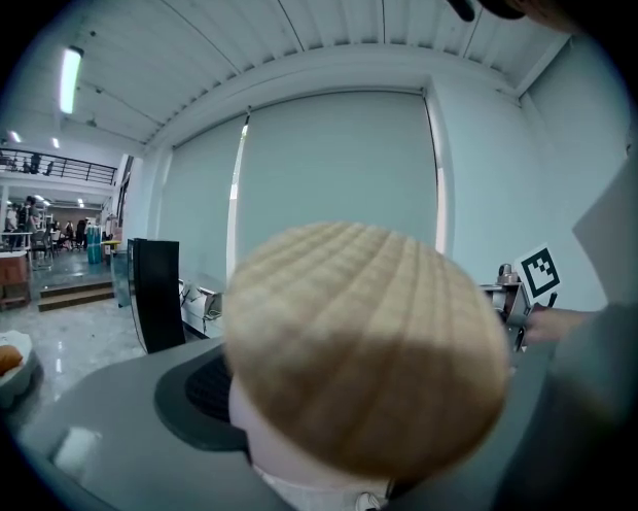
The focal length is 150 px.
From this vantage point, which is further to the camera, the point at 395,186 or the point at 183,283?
the point at 183,283

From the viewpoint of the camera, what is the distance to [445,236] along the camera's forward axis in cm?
83.9

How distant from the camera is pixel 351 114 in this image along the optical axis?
1.048 m

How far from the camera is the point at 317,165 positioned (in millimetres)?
1147

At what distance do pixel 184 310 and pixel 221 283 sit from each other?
24.29 inches

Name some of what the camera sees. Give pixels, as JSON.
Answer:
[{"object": "ribbed beige lid", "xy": [368, 333]}]

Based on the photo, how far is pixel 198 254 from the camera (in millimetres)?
1578

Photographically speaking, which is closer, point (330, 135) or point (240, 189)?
point (330, 135)

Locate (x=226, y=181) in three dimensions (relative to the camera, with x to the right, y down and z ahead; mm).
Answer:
(-975, -785, 1416)

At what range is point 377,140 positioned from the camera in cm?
101.0

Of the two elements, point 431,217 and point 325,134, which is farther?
point 325,134

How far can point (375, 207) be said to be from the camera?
3.408 ft

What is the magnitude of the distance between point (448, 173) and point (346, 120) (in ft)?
2.992

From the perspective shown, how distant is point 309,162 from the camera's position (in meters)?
1.163

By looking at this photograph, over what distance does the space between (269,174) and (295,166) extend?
26.5 cm

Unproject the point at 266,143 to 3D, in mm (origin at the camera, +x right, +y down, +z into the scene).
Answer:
(-511, -1088, 1274)

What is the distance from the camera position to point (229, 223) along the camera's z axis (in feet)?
4.633

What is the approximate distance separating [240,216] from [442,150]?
1764 mm
